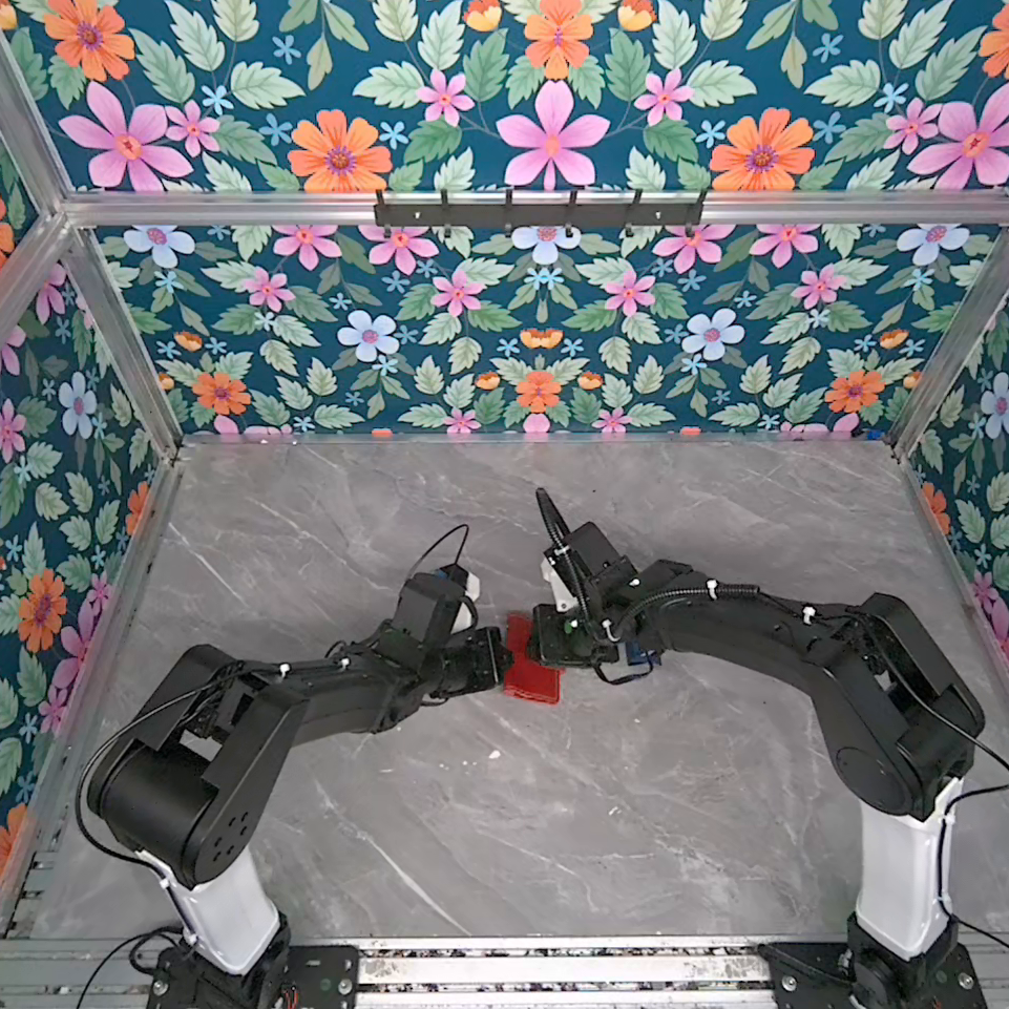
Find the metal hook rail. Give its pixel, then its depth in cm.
(444, 214), 94.1 cm
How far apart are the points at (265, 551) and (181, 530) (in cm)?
13.8
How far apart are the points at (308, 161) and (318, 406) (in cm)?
40.2
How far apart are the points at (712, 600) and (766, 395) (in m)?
0.656
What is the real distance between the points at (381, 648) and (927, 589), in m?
0.757
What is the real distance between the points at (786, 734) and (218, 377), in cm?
94.4
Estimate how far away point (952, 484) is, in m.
1.148
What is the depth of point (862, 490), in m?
1.163
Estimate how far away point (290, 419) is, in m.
1.249
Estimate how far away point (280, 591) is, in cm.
105.8
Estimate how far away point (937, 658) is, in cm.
54.3
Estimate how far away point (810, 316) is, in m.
1.098
